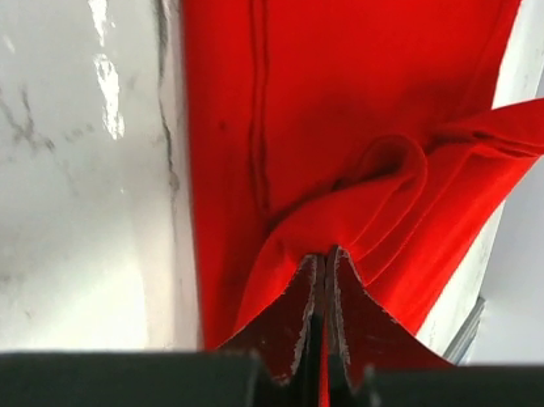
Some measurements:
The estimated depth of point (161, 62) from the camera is 5.4in.
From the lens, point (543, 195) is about 25.7in away.
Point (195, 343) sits 7.7in from the camera.
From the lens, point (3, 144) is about 4.4in away.
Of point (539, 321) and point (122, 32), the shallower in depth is point (122, 32).
